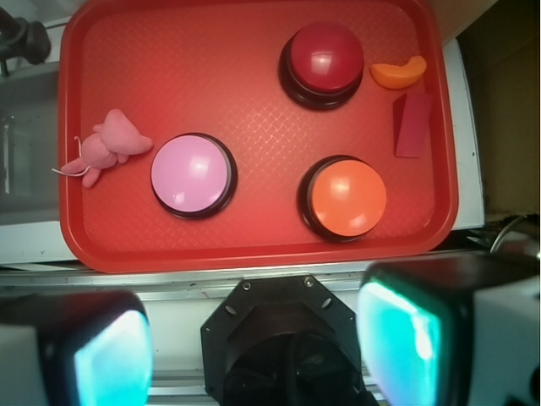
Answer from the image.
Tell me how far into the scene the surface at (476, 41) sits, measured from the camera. Looks like 28.5 centimeters.
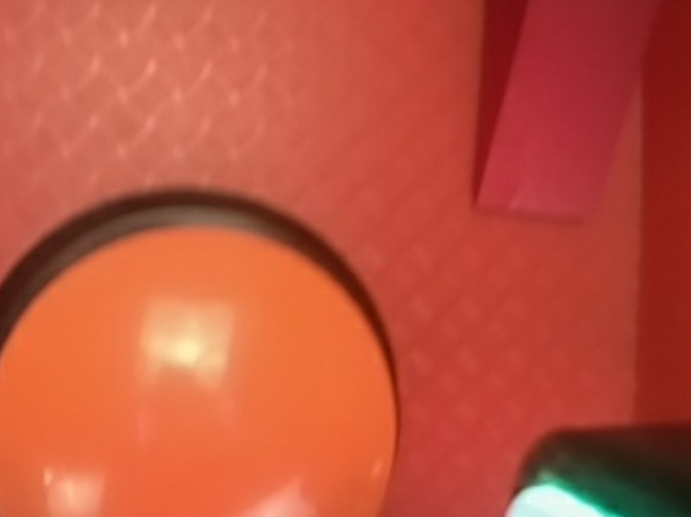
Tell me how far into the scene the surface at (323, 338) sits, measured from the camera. Looks like 12.3 centimeters.
